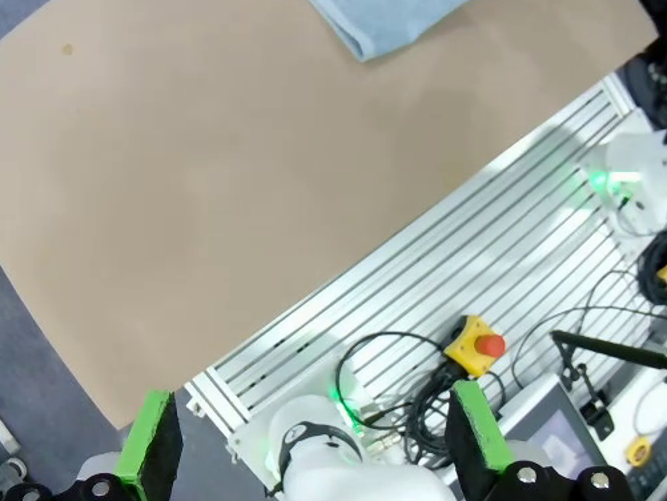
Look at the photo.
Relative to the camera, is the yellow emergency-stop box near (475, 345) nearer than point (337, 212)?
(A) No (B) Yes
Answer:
A
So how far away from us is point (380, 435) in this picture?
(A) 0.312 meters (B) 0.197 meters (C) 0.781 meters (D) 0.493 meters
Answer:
C
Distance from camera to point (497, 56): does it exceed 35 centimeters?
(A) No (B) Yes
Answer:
B
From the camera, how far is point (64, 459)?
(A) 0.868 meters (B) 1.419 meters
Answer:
B
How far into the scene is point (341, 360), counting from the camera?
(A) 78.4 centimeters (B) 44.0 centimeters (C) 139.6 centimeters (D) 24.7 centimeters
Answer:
A
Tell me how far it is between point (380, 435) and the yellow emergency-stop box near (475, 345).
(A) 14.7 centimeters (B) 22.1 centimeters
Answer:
B
